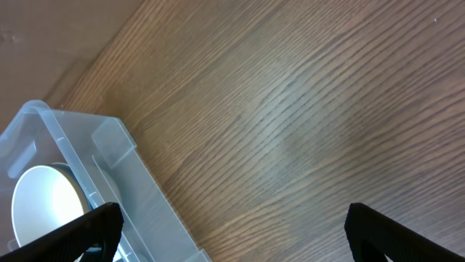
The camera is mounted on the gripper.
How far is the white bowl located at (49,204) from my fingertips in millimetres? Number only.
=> 425
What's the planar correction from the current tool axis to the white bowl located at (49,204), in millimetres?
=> left by 301, down by 199
